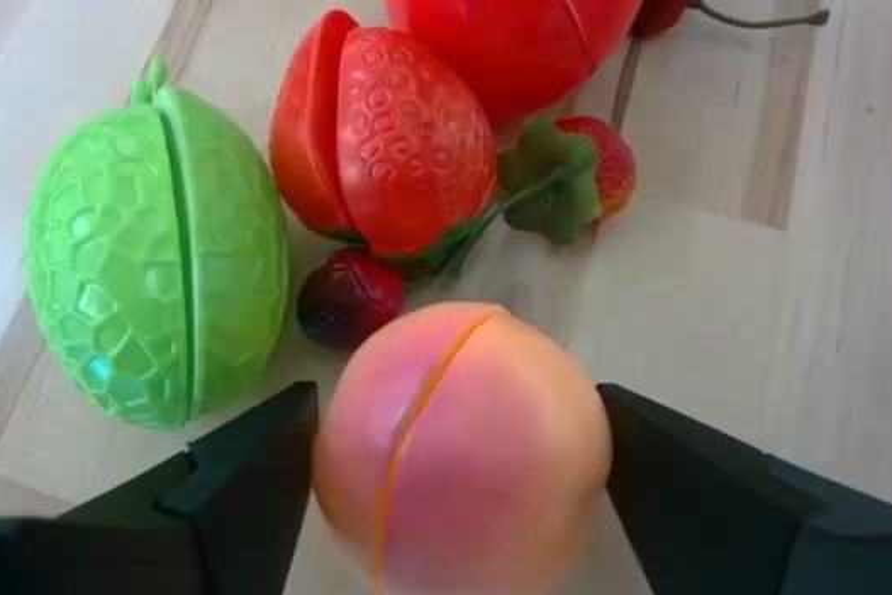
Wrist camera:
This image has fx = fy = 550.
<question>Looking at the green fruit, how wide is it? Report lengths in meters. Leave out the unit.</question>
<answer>0.053</answer>
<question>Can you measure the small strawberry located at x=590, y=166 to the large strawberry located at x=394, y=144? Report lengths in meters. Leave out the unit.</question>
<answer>0.045</answer>
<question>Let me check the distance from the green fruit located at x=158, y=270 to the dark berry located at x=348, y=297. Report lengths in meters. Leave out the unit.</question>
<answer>0.036</answer>
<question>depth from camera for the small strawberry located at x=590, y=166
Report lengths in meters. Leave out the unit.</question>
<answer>0.118</answer>
